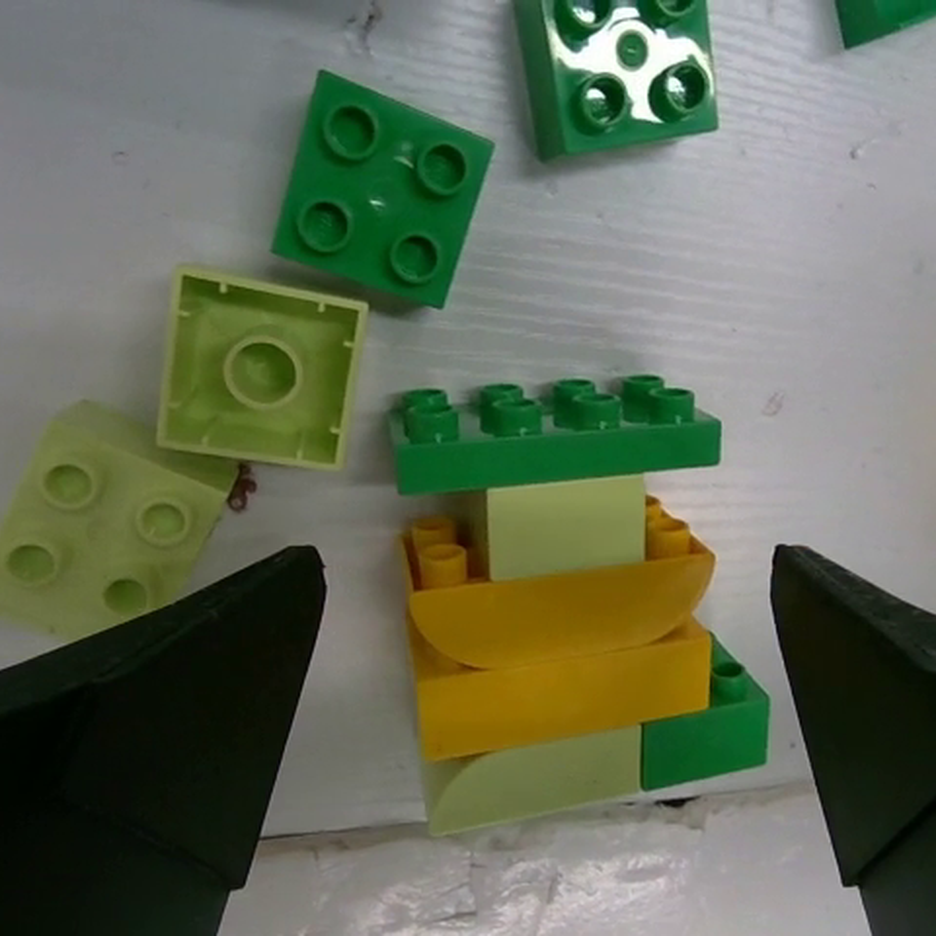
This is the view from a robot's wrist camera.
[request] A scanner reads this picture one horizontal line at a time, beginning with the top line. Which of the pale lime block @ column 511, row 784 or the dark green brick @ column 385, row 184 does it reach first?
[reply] The dark green brick
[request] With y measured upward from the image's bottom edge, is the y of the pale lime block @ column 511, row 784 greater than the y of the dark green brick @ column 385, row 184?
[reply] No
